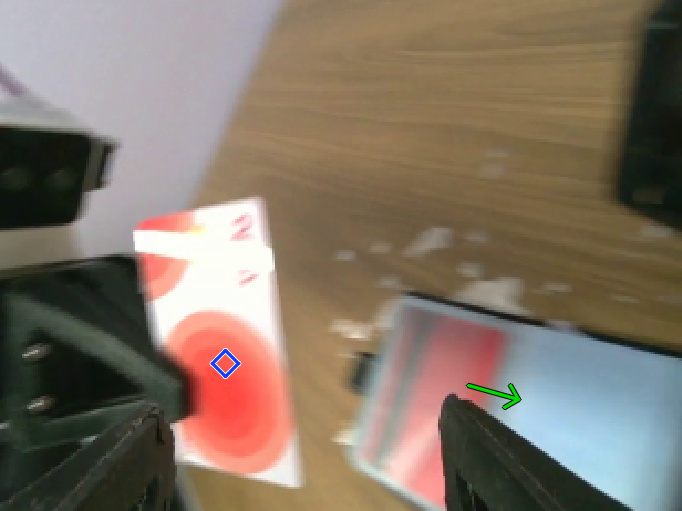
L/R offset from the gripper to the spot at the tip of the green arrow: Right: 0.09 m
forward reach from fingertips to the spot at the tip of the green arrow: 0.08 m
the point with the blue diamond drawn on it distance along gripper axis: 0.04 m
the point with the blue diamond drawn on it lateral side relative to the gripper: Left
